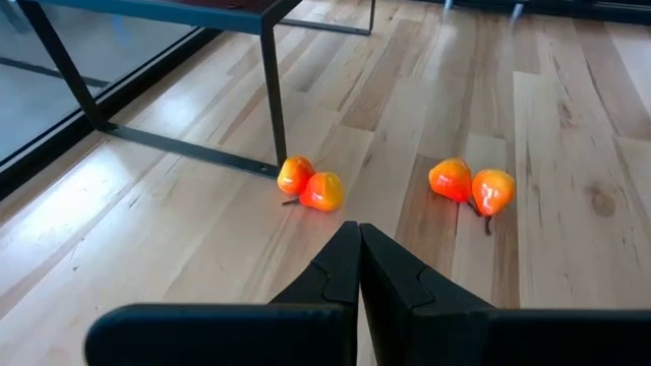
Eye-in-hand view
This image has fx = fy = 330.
point [246, 251] depth (from camera) - 240 millimetres
point [90, 165] depth value - 302 millimetres
spatial distance point [430, 174] to point [585, 294] - 129 millimetres
viewer distance to point [585, 294] - 215 millimetres
distance from point [517, 279] to point [40, 248] - 344 millimetres
point [40, 248] z distance from camera - 242 millimetres
point [430, 174] camera range - 267 millimetres
